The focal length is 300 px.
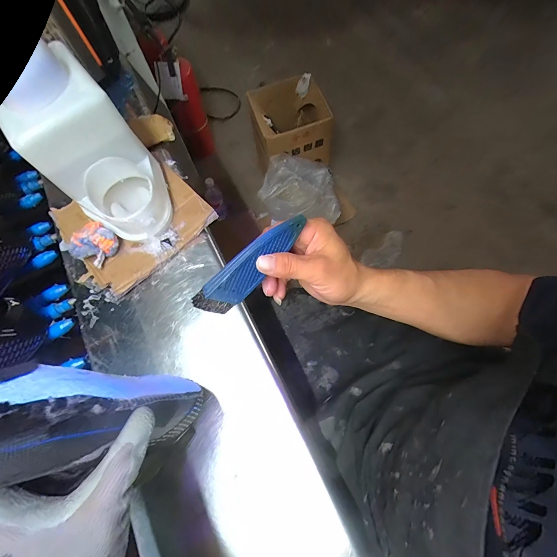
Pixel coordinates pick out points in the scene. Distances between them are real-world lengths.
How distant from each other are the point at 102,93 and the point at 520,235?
1.465 m

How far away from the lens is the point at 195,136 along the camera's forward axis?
1332 mm

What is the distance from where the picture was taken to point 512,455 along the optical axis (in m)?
0.208

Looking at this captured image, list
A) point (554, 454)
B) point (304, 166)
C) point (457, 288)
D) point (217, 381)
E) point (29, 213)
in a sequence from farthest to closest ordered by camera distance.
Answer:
point (304, 166) → point (29, 213) → point (217, 381) → point (457, 288) → point (554, 454)

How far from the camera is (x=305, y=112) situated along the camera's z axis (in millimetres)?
1206

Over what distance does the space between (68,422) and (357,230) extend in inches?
48.29

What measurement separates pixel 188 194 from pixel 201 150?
101.3 cm

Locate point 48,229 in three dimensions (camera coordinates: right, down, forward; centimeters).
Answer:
(-42.4, -9.0, 55.8)

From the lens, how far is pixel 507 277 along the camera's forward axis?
0.347 meters

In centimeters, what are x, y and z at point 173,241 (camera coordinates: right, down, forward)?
(-16.4, -5.8, 47.1)

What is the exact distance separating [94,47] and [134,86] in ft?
0.285

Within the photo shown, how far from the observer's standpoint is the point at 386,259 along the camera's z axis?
1.232 m

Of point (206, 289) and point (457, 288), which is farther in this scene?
point (457, 288)

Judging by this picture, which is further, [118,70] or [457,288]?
[118,70]

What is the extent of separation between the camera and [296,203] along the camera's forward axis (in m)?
1.004

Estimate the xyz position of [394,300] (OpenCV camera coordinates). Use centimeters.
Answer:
(12.6, 2.4, 33.0)

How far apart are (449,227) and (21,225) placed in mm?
1363

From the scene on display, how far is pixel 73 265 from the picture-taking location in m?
0.486

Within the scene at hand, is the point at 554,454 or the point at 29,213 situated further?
the point at 29,213

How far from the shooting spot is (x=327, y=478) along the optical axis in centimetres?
36.3

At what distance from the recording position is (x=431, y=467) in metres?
0.255

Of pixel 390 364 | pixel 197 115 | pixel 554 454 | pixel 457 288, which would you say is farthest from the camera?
pixel 197 115

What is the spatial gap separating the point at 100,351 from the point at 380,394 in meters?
0.402
